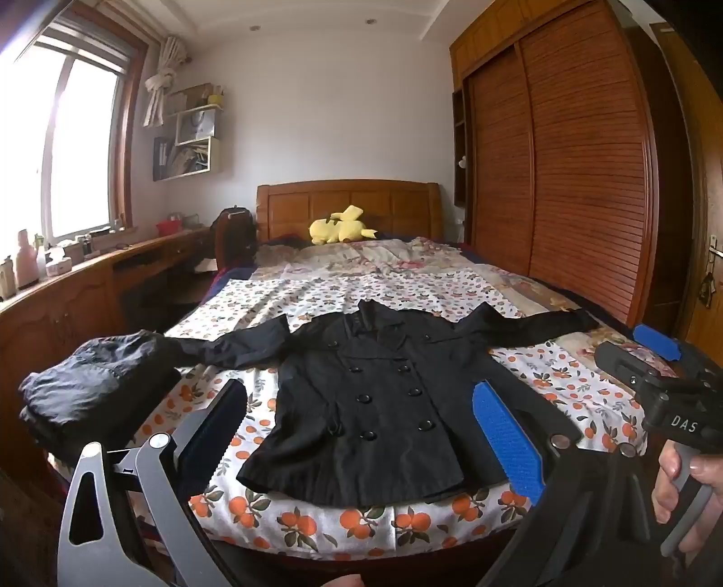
Give an estimate of the distance between the surface at (487, 208) and the surface at (301, 198).
Options: 2.4 feet | 8.9 feet | 1.2 feet | 4.6 feet

4.6 feet

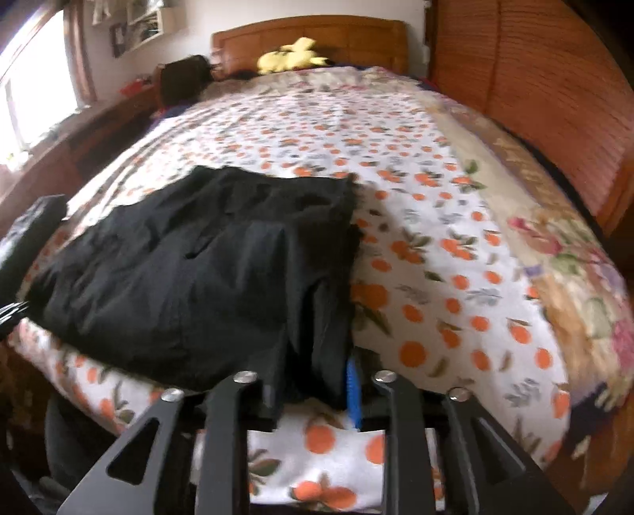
Give an estimate of the distance between the surface at (274, 70) and the surface at (135, 295).
Options: 8.6 feet | 5.7 feet

5.7 feet

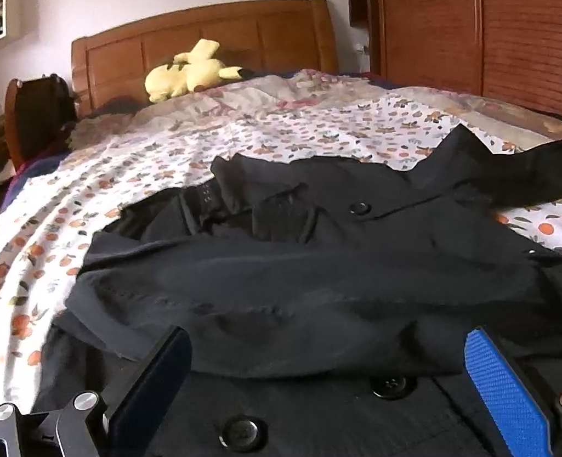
Give an estimate of the distance between the surface at (469, 42) and the surface at (260, 364).
Options: 4.1 feet | 2.8 feet

4.1 feet

